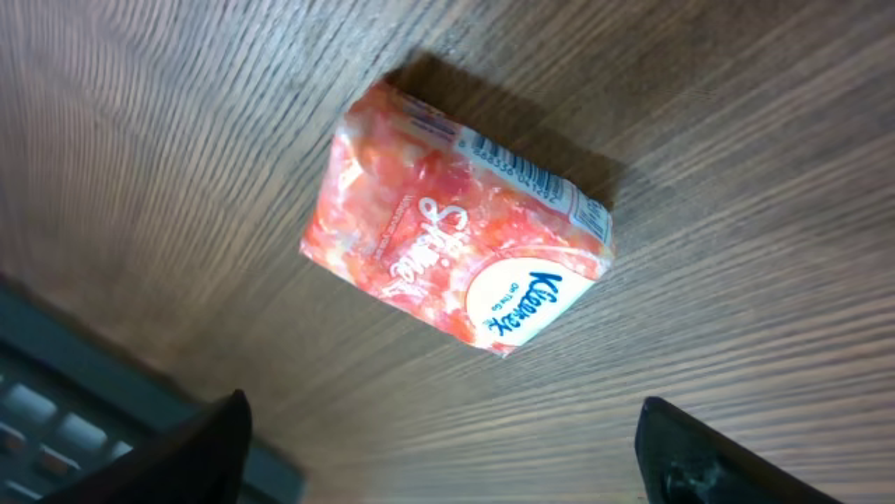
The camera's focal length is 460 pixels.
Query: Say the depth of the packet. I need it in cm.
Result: In camera coordinates, the packet has a depth of 11.6 centimeters.
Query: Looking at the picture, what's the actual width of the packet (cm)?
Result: The real-world width of the packet is close to 7.3 centimeters.
